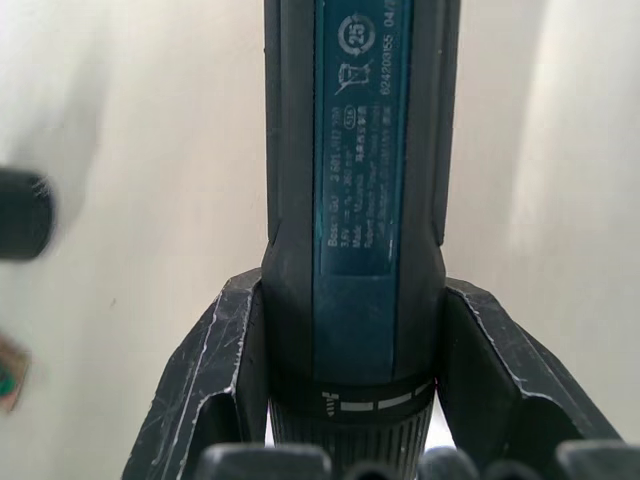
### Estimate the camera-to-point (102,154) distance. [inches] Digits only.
6.3

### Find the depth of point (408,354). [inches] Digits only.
2.9

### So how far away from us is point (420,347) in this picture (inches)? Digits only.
2.9

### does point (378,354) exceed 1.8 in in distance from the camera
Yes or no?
yes

